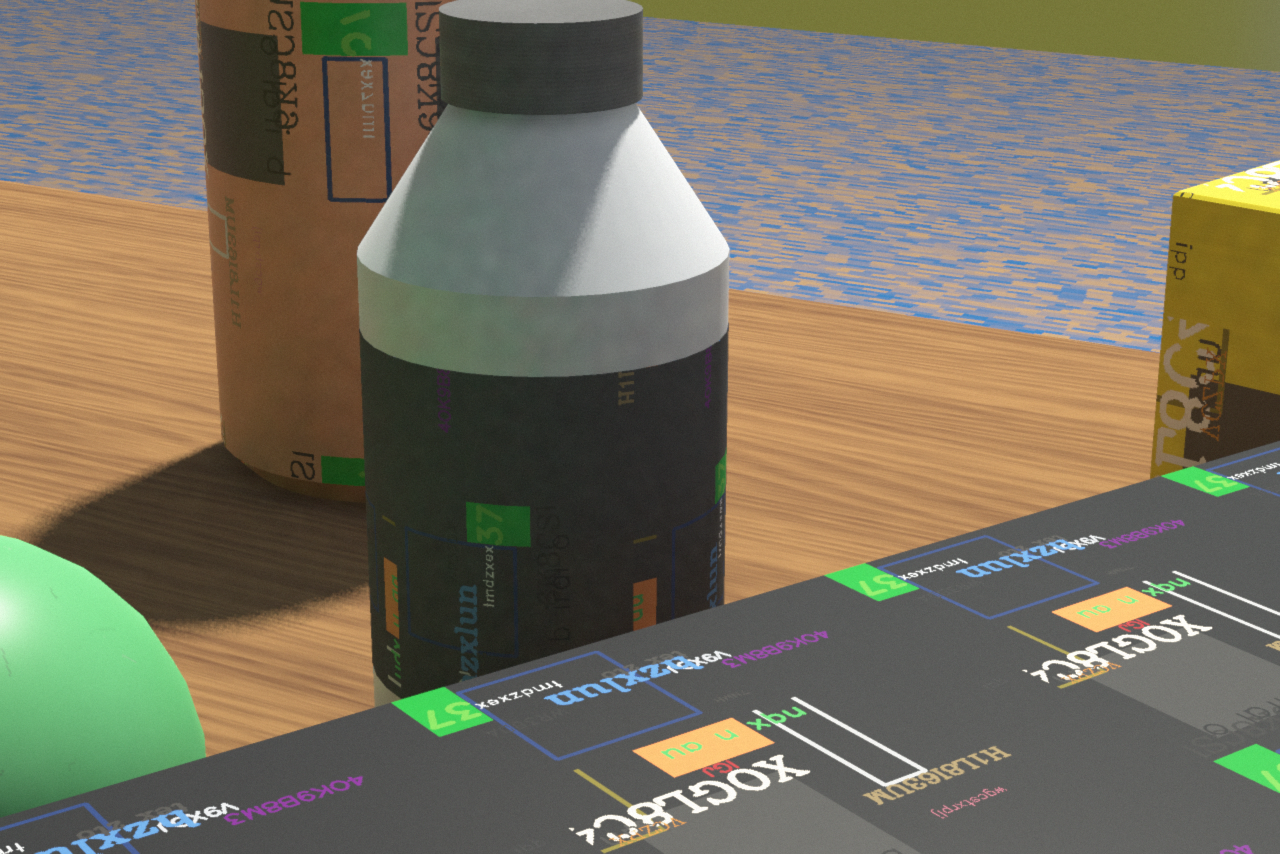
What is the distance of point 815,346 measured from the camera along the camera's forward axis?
57.6 centimetres

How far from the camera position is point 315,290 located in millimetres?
447

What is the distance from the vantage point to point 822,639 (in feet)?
0.871

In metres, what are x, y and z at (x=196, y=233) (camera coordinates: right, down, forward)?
(-0.137, -0.060, 0.690)

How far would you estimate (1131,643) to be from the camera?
0.868 ft

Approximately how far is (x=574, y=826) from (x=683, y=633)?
4.9 cm

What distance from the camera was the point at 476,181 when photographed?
318 mm

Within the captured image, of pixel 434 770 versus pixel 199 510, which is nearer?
pixel 434 770

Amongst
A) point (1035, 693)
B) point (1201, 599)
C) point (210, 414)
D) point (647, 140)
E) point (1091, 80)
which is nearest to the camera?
point (1035, 693)

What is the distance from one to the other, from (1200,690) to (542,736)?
7.5cm

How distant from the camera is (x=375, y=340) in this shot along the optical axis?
12.93 inches

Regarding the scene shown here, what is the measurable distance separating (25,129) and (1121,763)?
4171mm

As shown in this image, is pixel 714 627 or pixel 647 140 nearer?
pixel 714 627

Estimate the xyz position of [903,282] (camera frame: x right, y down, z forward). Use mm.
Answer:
(373, -205, 3151)

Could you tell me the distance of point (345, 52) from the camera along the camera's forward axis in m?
0.430

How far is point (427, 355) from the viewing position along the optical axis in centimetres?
32.0

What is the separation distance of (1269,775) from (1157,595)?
4.8 centimetres
